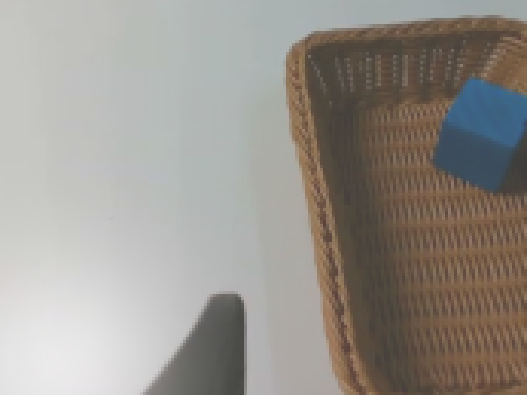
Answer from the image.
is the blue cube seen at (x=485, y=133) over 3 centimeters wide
yes
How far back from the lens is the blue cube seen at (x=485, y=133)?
43.9 centimeters, roughly.
